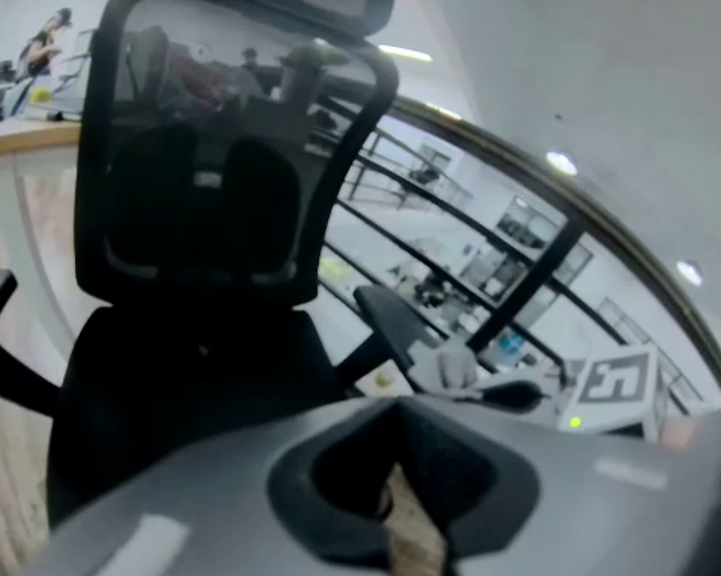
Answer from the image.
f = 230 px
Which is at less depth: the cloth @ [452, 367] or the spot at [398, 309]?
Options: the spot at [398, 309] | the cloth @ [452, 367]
the cloth @ [452, 367]
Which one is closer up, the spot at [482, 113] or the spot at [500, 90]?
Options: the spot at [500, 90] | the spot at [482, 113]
the spot at [500, 90]
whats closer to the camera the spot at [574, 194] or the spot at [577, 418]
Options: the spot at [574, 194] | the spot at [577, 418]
the spot at [577, 418]
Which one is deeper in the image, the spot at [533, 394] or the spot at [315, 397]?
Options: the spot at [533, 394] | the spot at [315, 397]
the spot at [315, 397]
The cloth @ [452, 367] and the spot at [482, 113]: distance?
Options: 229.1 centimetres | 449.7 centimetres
449.7 centimetres
